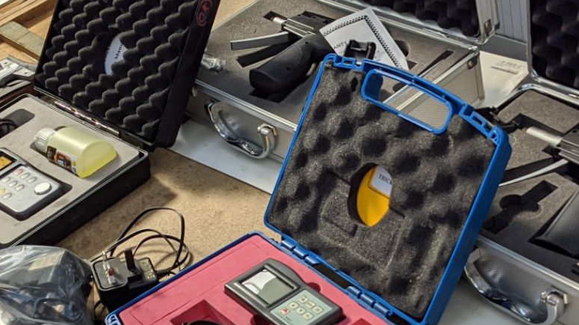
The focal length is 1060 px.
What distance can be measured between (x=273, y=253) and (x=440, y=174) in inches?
10.4

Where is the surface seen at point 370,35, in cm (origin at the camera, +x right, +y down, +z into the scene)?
(13, -20, 171)

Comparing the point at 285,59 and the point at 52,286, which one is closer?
the point at 52,286

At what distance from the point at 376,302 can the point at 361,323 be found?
4cm

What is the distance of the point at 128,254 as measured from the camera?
1464mm

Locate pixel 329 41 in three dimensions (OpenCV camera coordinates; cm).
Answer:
(6, -19, 171)

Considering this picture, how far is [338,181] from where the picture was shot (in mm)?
1440

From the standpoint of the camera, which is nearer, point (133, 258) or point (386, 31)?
point (133, 258)

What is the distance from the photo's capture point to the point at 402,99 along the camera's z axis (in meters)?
1.50

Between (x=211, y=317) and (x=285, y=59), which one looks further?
(x=285, y=59)

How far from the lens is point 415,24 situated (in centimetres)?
173

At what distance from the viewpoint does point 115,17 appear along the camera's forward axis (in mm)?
1771

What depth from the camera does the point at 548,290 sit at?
126cm

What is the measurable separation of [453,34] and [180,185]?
1.60ft

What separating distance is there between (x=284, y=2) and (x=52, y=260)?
72cm

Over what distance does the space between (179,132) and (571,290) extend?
2.55ft

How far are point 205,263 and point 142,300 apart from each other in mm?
102

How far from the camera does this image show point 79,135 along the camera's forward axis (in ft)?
5.49

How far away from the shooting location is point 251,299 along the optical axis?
134 cm

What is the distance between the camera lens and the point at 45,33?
6.86 ft

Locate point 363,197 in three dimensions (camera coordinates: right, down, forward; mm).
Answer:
(98, 47, 1414)
